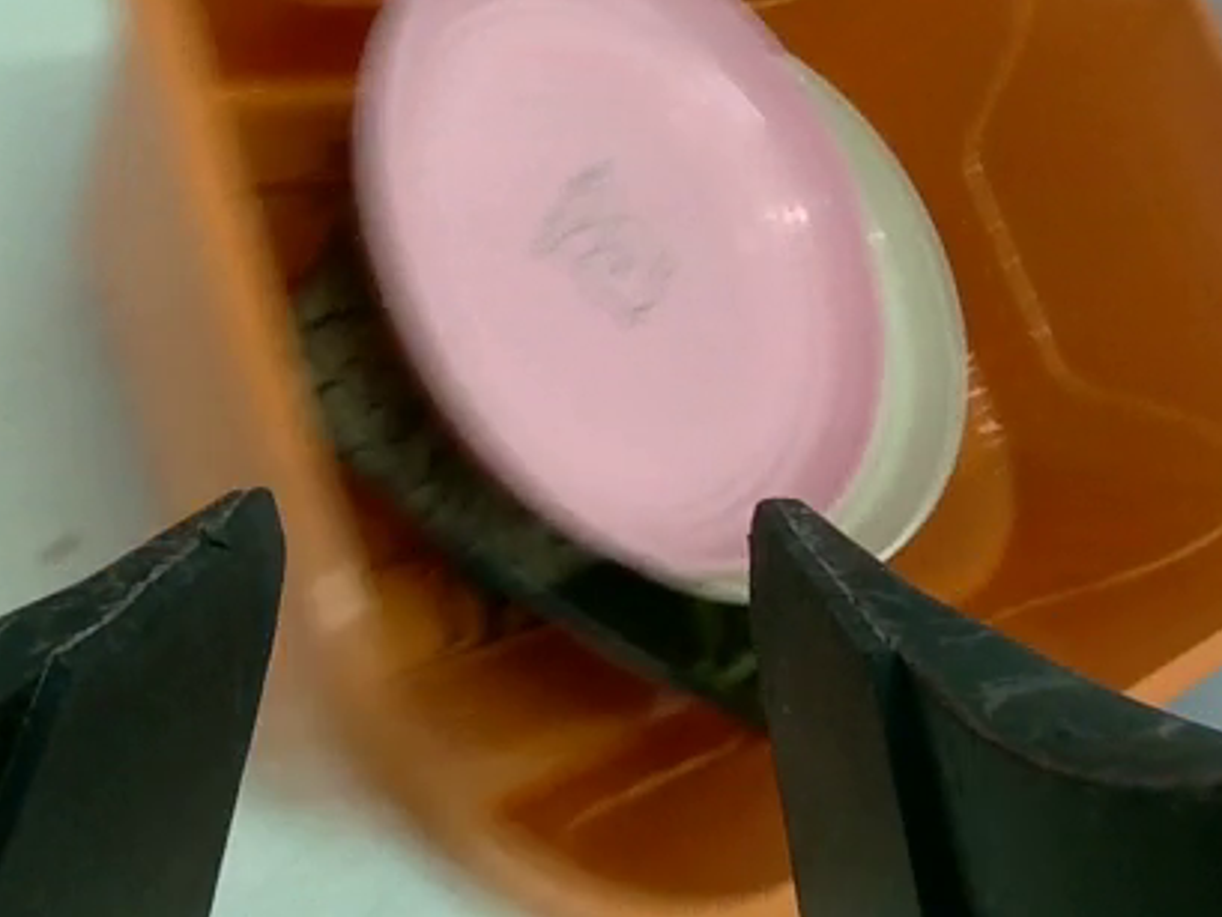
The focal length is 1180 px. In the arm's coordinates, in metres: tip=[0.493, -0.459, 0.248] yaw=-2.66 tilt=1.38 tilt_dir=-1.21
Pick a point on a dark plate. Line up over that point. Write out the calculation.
Dark plate: pixel (401, 413)
Going straight down, the gripper lands at: (361, 611)
Offset right in the picture ~ 0.034 m
Offset up in the picture ~ 0.071 m
Picture right, in the arm's axes = (cos(yaw), sin(yaw)) = (cos(-2.66), sin(-2.66)) = (-0.886, -0.463)
Picture up, in the arm's axes = (-sin(yaw), cos(yaw)) = (0.463, -0.886)
Move = offset right * picture right + offset up * picture up = 0.034 * (-0.886, -0.463) + 0.071 * (0.463, -0.886) = (0.003, -0.079) m
Target = tip + move = (0.493, -0.459) + (0.003, -0.079) = (0.496, -0.538) m
Distance to move = sqrt(0.003**2 + (-0.079)**2) = 0.079 m
Already lined up (within 0.02 m)? 0.079 >= 0.02, so no
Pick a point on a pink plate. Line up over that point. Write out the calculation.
Pink plate: pixel (590, 234)
Going straight down, the gripper lands at: (361, 611)
Offset right in the picture ~ 0.082 m
Offset up in the picture ~ 0.133 m
Picture right, in the arm's axes = (cos(yaw), sin(yaw)) = (cos(-2.66), sin(-2.66)) = (-0.886, -0.463)
Picture up, in the arm's axes = (-sin(yaw), cos(yaw)) = (0.463, -0.886)
Move = offset right * picture right + offset up * picture up = 0.082 * (-0.886, -0.463) + 0.133 * (0.463, -0.886) = (-0.011, -0.156) m
Target = tip + move = (0.493, -0.459) + (-0.011, -0.156) = (0.482, -0.615) m
Distance to move = sqrt((-0.011)**2 + (-0.156)**2) = 0.156 m
Already lined up (within 0.02 m)? 0.156 >= 0.02, so no
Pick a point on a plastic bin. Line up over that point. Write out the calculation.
Plastic bin: pixel (1127, 171)
Going straight down, the gripper lands at: (361, 611)
Offset right in the picture ~ 0.296 m
Offset up in the picture ~ 0.215 m
Picture right, in the arm's axes = (cos(yaw), sin(yaw)) = (cos(-2.66), sin(-2.66)) = (-0.886, -0.463)
Picture up, in the arm's axes = (-sin(yaw), cos(yaw)) = (0.463, -0.886)
Move = offset right * picture right + offset up * picture up = 0.296 * (-0.886, -0.463) + 0.215 * (0.463, -0.886) = (-0.163, -0.328) m
Target = tip + move = (0.493, -0.459) + (-0.163, -0.328) = (0.330, -0.787) m
Distance to move = sqrt((-0.163)**2 + (-0.328)**2) = 0.366 m
Already lined up (within 0.02 m)? 0.366 >= 0.02, so no
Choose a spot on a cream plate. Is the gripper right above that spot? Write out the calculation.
Cream plate: pixel (900, 303)
Going straight down, the gripper lands at: (361, 611)
Offset right in the picture ~ 0.206 m
Offset up in the picture ~ 0.150 m
Picture right, in the arm's axes = (cos(yaw), sin(yaw)) = (cos(-2.66), sin(-2.66)) = (-0.886, -0.463)
Picture up, in the arm's axes = (-sin(yaw), cos(yaw)) = (0.463, -0.886)
Move = offset right * picture right + offset up * picture up = 0.206 * (-0.886, -0.463) + 0.150 * (0.463, -0.886) = (-0.113, -0.228) m
Target = tip + move = (0.493, -0.459) + (-0.113, -0.228) = (0.380, -0.687) m
Distance to move = sqrt((-0.113)**2 + (-0.228)**2) = 0.254 m
Lined up (within 0.02 m)? 0.254 >= 0.02, so no
